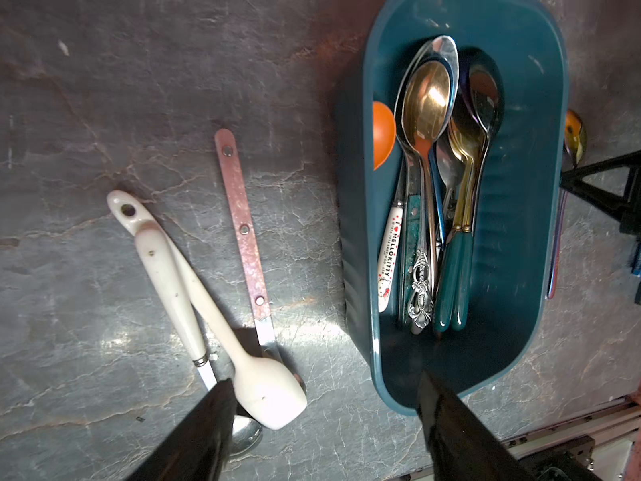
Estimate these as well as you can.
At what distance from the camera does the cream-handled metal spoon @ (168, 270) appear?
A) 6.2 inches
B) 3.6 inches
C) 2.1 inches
A) 6.2 inches
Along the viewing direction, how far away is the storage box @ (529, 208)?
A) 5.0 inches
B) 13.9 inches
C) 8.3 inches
C) 8.3 inches
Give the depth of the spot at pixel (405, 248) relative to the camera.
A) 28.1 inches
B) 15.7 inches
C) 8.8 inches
C) 8.8 inches
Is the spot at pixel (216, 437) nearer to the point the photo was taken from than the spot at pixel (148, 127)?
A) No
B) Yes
B) Yes
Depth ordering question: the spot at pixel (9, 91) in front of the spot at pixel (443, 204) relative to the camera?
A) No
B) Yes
B) Yes
